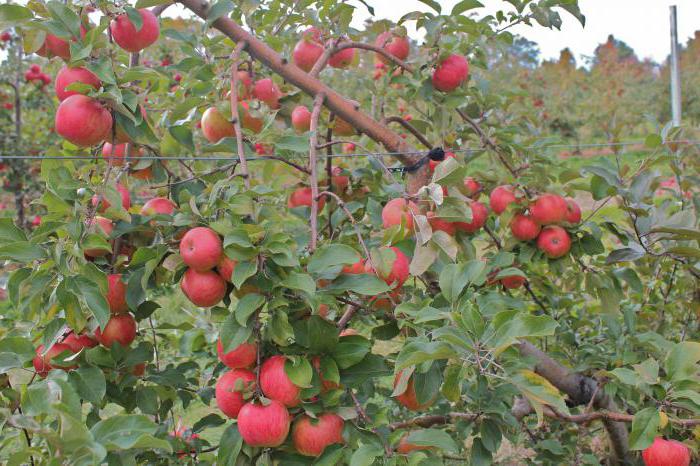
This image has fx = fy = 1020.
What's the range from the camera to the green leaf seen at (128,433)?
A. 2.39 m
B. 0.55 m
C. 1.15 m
C
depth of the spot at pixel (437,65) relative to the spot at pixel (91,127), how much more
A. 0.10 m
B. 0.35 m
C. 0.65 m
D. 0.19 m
B
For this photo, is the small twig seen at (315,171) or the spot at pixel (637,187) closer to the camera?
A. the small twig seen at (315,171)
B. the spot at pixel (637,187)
A
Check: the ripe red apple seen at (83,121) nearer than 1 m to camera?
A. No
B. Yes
A
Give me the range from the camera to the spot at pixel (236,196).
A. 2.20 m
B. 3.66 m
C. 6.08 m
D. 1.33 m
D
